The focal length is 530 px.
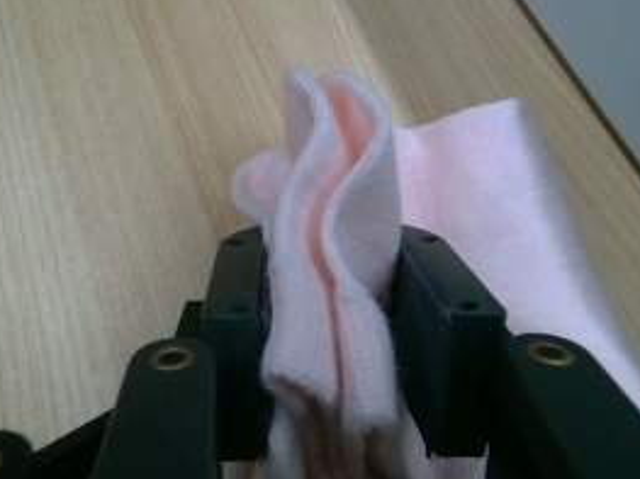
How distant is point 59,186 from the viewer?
0.379ft

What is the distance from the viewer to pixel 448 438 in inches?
2.87

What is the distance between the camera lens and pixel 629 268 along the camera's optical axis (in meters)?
0.13

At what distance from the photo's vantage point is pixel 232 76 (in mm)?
136

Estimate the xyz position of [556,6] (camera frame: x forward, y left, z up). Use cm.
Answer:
(15.1, -6.6, 6.5)

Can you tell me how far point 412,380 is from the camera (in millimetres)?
81

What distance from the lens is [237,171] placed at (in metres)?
0.12

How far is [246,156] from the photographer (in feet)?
0.42

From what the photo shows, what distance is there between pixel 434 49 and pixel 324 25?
0.03 metres

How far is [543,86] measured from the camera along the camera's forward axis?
0.15m

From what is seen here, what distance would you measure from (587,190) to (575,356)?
0.278 ft

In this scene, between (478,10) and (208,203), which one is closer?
(208,203)

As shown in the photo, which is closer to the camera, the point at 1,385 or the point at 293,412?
the point at 293,412

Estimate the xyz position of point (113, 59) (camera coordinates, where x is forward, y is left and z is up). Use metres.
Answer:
(0.132, 0.053, 0.046)

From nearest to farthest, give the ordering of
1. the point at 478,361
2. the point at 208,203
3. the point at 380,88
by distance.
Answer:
the point at 478,361 < the point at 208,203 < the point at 380,88

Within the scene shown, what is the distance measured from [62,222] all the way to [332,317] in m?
0.07

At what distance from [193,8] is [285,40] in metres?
0.03
